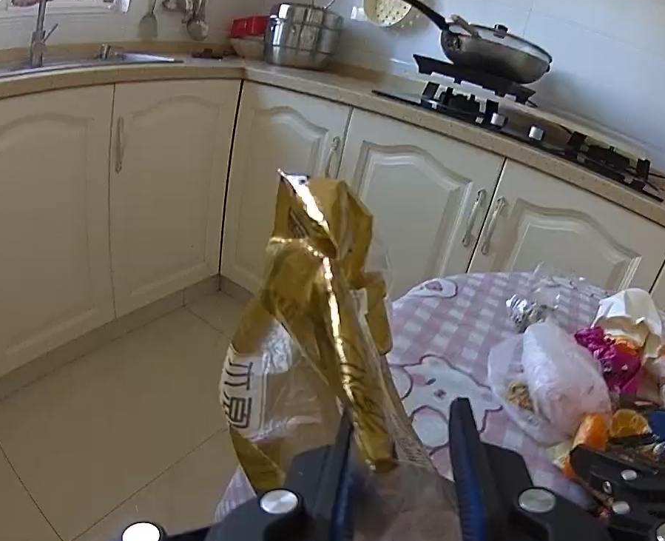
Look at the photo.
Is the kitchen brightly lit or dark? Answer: Brightly lit
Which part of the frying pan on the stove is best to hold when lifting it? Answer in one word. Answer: Handle
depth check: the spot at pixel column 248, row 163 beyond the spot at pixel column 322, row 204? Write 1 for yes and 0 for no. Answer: 1
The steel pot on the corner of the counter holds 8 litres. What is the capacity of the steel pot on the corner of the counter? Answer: 8 litres
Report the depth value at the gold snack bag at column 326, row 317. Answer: Approximately 0.12 metres.
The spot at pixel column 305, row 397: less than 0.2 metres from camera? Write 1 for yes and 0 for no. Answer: 1
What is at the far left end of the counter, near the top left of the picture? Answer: A sink with a faucet
